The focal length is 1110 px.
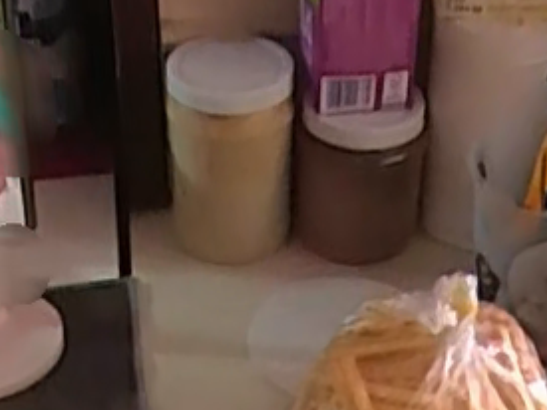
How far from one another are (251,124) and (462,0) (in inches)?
6.52

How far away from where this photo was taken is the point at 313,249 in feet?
2.831

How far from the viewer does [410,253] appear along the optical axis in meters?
0.849

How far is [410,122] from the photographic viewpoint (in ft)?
2.492

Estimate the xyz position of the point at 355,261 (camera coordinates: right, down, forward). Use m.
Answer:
(0.064, 0.044, 0.868)

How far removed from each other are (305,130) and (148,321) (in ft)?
0.561

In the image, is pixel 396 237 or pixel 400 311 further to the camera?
pixel 396 237

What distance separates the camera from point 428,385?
20.97 inches

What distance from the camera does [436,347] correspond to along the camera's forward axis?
54.5 cm

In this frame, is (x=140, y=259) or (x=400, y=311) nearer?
(x=400, y=311)

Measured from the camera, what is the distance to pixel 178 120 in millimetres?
784

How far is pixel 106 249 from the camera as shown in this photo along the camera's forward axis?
2.772ft

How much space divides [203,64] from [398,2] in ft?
0.477

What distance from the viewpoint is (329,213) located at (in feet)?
2.726

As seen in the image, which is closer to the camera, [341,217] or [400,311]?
[400,311]

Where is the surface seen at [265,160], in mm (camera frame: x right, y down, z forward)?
(-5, -32, 782)

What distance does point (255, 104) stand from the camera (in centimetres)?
75.8

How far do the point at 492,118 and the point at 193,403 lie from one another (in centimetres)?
30.4

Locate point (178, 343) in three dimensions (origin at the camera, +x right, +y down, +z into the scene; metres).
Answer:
(-0.063, 0.092, 0.764)

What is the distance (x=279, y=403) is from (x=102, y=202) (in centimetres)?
27.1

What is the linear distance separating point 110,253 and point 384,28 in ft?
0.867
